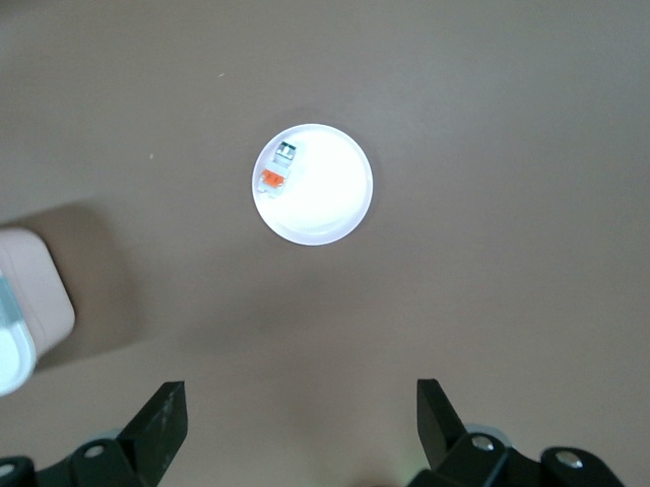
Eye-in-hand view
Query: Camera distance of the pink plate @ (325, 203)?
A. 24.3 in
B. 46.7 in
Result: A
Query: Camera distance of the spot at (374, 85)?
A. 156.4 in
B. 23.1 in
C. 82.7 in
D. 43.8 in
Result: B
Query: How far is the spot at (396, 140) from me, looking through this camera?
A. 47.8 in
B. 11.7 in
C. 5.8 in
D. 23.7 in
Result: D
Query: What distance separates the spot at (634, 294) from the camera?
A. 15.6 in
B. 25.1 in
C. 9.7 in
Result: B
